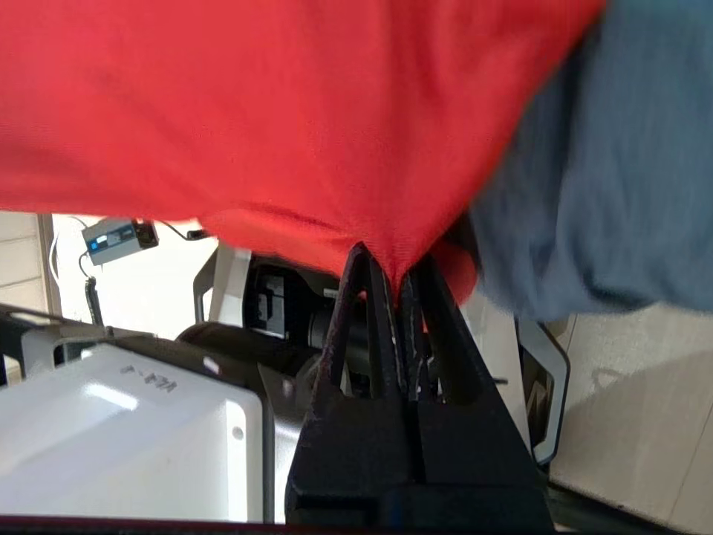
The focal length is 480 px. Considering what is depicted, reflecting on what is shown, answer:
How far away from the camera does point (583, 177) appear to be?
18.7 cm

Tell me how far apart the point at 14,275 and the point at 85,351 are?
122.9 cm

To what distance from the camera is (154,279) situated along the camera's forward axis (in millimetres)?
1246

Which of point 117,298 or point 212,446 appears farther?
point 117,298

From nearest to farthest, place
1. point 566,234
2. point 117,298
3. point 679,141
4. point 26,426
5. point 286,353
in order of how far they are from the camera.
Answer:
1. point 679,141
2. point 566,234
3. point 26,426
4. point 286,353
5. point 117,298

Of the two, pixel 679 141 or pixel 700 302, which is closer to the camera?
pixel 679 141

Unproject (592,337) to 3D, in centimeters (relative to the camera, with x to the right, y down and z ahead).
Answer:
(36.1, 10.8, 73.9)

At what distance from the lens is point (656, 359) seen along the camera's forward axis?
0.699 m

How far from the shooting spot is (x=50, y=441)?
1.086 ft

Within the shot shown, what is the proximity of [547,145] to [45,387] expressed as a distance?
391 mm

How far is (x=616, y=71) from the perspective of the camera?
0.162 meters

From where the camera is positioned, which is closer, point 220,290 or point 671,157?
point 671,157

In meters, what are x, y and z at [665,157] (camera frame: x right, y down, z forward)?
(0.106, -0.037, 0.166)

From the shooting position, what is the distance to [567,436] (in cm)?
82.2

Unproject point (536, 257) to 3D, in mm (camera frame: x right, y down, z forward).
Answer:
(89, -5, 239)

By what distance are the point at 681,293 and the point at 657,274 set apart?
2.1 centimetres

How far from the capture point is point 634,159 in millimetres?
171

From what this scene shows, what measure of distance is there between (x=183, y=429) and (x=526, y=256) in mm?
256

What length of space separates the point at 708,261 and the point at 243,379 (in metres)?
0.319

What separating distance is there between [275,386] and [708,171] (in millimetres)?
313

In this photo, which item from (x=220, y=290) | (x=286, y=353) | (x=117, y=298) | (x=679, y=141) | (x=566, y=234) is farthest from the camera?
(x=117, y=298)

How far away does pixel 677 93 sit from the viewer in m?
0.157

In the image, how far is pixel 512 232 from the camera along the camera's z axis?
234 millimetres
